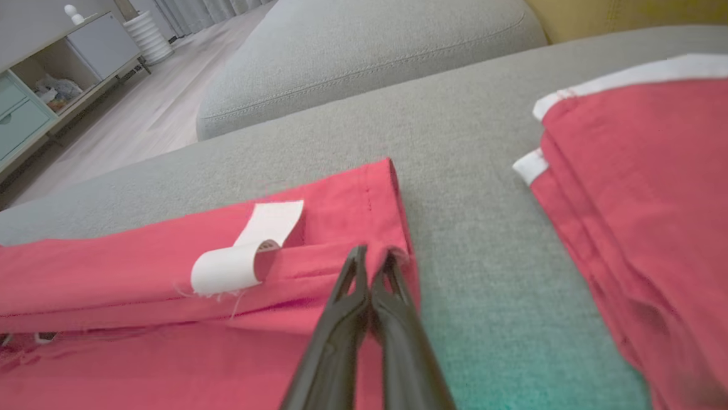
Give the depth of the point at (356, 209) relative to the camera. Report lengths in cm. 13.6 cm
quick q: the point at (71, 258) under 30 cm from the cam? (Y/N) Y
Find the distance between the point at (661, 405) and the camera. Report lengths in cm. 7.5 cm
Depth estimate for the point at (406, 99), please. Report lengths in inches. 9.9 in
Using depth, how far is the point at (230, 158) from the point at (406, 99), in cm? 15.1 cm
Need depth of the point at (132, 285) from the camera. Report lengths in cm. 11.6 cm
